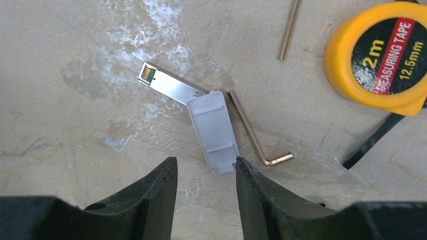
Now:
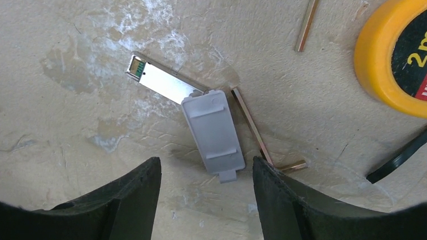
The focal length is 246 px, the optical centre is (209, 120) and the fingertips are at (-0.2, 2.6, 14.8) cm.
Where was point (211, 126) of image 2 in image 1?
[212, 122]
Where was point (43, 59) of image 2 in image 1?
[64, 69]
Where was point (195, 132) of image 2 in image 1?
[198, 128]
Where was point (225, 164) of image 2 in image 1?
[223, 157]
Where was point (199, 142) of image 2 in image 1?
[200, 137]
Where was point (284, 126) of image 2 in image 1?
[273, 123]
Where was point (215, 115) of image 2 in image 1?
[215, 112]
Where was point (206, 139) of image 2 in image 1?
[207, 134]
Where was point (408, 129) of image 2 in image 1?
[372, 122]
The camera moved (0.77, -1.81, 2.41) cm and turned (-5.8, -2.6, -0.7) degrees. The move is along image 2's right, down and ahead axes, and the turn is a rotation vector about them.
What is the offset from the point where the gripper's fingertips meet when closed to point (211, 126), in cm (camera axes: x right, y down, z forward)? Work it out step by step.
Same point in image 1: (212, 122)
Lens distortion: small
Corrected for the turn = (212, 122) rotated by (5.8, 2.6, 0.7) degrees = (223, 97)
Disparity in y = 97 - 126 = -29 px
Pixels from centre = 97 - 120 = -23 px
Depth = (focal length * move down - pixels from centre * move ahead) / disparity = (246 * (-1.81) - (-23) * 2.41) / (-29) = (-445.26 - (-55.43)) / (-29) = -389.83 / (-29) = 13.4 cm
Right of the camera = (x - centre x) * depth / focal length = (211 - 209) * 13.4 / 246 = 0.1 cm
Down from the camera = (y - centre y) * depth / focal length = (126 - 120) * 13.4 / 246 = 0.3 cm
From the fingertips = (right, down, depth) - fingertips = (0.1, 0.3, 13.4) - (-0.2, 2.6, 14.8) = (0.3, -2.3, -1.4) cm
Would closing now pinch that exact spot? no
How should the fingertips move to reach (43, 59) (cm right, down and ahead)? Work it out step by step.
Same point in image 1: (64, 69)
Lens distortion: small
Corrected for the turn = (64, 69) rotated by (5.8, 2.6, 0.7) degrees = (76, 42)
Disparity in x = 76 - 43 = 33 px
Pixels from centre = 76 - 209 = -133 px
Depth = (focal length * move right - pixels from centre * move ahead) / disparity = (246 * 0.77 - (-133) * 2.41) / 33 = (189.42 - (-320.53)) / 33 = 509.95 / 33 = 15.5 cm
Right of the camera ~ -10.6 cm
Down from the camera ~ -3.9 cm
From the fingertips = (right, down, depth) - fingertips = (-10.6, -3.9, 15.5) - (-0.2, 2.6, 14.8) = (-10.4, -6.5, 0.7) cm
Would closing now pinch that exact spot? no
